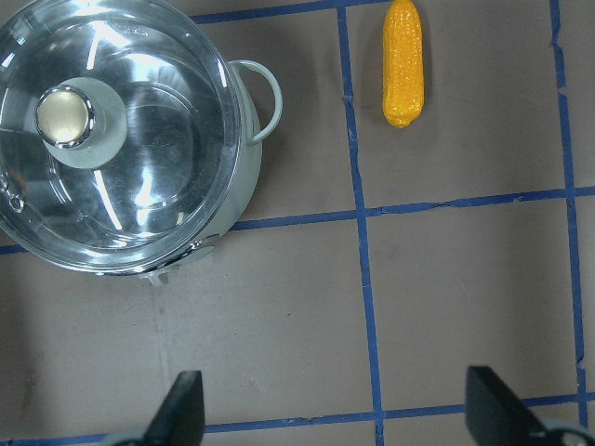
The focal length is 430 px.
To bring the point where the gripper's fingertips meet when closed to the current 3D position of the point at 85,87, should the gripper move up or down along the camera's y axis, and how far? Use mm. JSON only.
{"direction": "up", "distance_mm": 159}

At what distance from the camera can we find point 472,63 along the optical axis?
0.479 m

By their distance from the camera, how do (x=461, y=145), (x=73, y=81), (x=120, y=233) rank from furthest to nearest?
(x=461, y=145) → (x=120, y=233) → (x=73, y=81)

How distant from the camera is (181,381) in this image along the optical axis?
0.449 ft

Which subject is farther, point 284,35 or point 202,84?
point 284,35

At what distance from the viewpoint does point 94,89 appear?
32.3 centimetres

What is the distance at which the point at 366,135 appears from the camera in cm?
48.7

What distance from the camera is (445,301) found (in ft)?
1.618

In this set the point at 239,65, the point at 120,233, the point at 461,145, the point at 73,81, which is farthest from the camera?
the point at 461,145

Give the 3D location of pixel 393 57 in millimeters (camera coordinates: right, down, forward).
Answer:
(95, -171, 450)

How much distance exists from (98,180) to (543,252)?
1.583ft

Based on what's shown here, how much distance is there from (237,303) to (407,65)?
32.3 cm

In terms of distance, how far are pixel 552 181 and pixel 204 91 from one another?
1.274 ft

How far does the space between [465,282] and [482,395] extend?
0.381 meters

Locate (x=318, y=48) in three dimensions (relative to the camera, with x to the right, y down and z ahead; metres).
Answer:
(0.017, -0.194, 0.485)

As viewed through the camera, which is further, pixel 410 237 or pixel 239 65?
pixel 410 237

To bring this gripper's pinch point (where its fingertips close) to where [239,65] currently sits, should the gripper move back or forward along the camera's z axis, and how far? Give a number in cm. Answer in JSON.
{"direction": "forward", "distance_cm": 21.3}

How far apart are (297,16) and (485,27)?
0.688 feet

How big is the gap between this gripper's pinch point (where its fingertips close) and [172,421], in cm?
6.5

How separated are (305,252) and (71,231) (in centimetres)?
24.0

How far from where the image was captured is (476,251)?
489 millimetres

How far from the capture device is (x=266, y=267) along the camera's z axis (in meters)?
0.499

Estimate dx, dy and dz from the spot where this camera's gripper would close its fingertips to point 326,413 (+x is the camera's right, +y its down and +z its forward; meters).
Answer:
(0.017, 0.168, 0.344)

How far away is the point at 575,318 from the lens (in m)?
0.489

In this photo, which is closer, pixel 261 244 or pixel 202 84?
pixel 202 84

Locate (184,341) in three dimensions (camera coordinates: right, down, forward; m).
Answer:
(-0.140, 0.143, 0.506)

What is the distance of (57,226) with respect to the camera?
0.388 m
